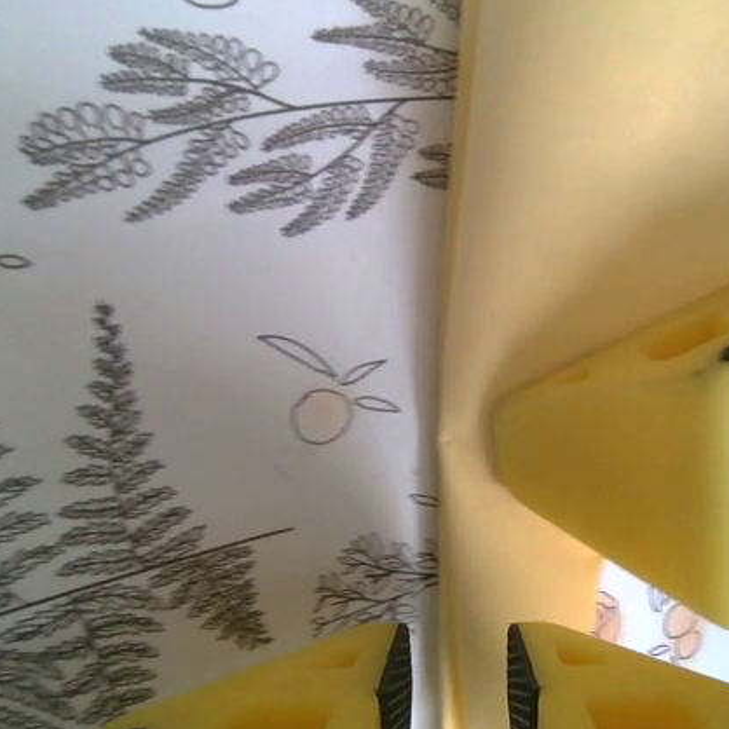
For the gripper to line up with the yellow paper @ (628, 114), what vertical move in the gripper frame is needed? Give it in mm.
up 67 mm
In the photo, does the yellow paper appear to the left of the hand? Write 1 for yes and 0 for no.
0
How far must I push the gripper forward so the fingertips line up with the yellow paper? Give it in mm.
approx. 21 mm
